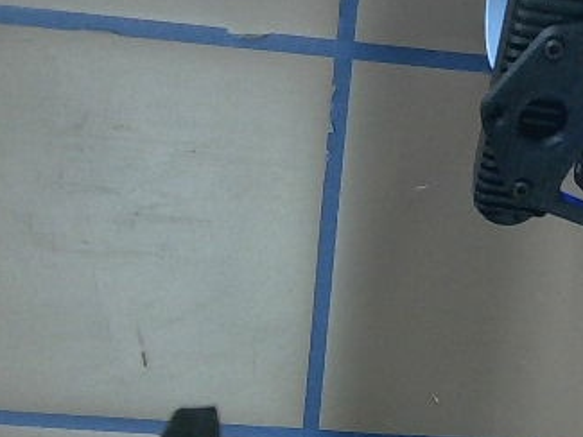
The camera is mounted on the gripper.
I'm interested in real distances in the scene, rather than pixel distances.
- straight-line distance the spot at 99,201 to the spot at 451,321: 21 centimeters.
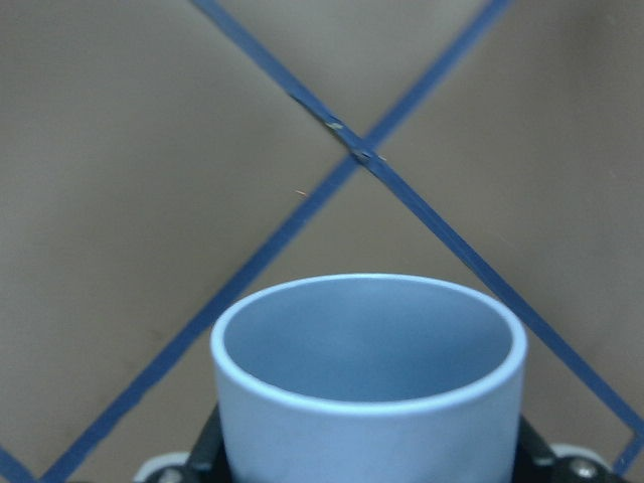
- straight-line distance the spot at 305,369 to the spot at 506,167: 20 centimeters.
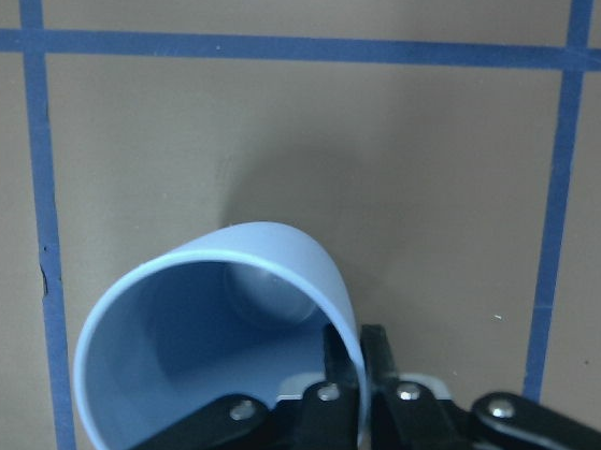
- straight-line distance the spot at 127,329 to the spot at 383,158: 13 centimeters.
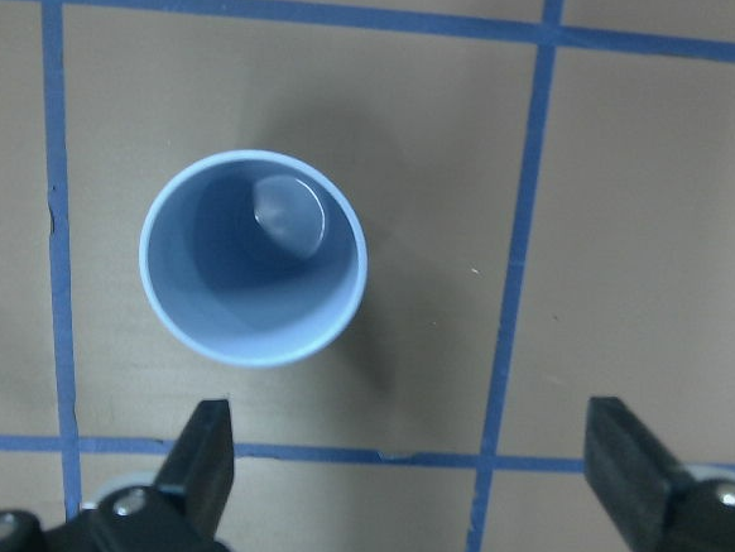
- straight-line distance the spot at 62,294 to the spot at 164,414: 8 centimeters.
